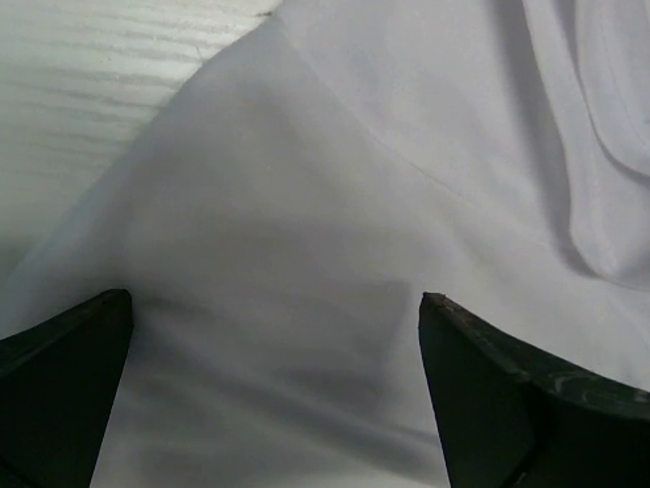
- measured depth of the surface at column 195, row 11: 14 centimetres
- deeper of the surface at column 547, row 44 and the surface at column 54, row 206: The surface at column 547, row 44
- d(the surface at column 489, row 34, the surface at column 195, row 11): 9 centimetres
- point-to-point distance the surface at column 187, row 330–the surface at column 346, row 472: 7 centimetres
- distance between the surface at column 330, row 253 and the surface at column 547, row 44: 9 centimetres
